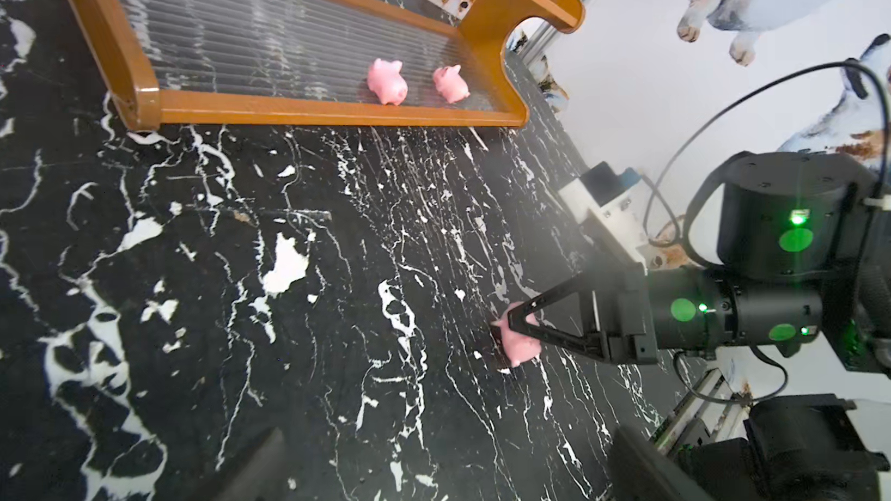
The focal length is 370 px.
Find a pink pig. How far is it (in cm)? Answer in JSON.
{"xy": [386, 83], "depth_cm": 34.9}
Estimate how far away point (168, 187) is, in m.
0.21
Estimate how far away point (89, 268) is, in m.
0.17
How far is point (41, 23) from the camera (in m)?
0.21
